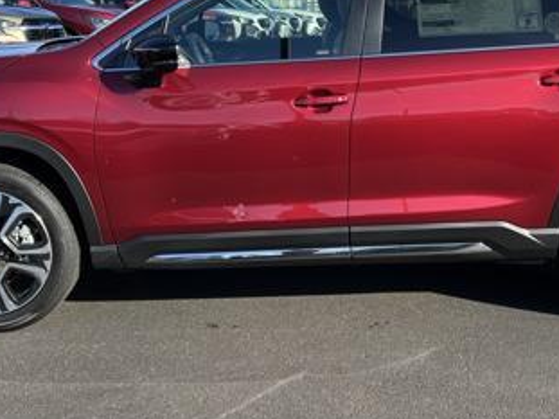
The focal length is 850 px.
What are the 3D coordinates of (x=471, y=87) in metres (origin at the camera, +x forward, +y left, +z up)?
(3.80, -0.88, 0.56)

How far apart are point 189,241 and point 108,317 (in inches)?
26.9

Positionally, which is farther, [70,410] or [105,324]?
[105,324]

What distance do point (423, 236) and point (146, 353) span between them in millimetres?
1374

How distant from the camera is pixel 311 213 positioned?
3.95m

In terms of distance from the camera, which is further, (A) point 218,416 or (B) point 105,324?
(B) point 105,324

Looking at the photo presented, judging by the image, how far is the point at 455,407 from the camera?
11.2ft

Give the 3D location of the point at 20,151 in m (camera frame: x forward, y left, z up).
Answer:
(4.06, 1.22, 0.28)

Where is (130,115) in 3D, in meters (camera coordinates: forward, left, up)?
(3.87, 0.68, 0.43)

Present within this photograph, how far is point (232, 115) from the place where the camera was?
12.5 feet

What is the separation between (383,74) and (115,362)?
5.77ft

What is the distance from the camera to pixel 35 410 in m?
3.50

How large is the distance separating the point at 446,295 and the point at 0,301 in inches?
88.1

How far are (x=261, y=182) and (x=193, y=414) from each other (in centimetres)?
107

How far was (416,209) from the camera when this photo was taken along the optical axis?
3.94 m

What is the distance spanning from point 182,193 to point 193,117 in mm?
358

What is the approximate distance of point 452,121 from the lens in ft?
12.5

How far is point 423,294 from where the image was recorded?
4.55 meters

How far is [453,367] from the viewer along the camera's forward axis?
3726mm

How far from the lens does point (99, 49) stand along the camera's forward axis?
3.96 meters
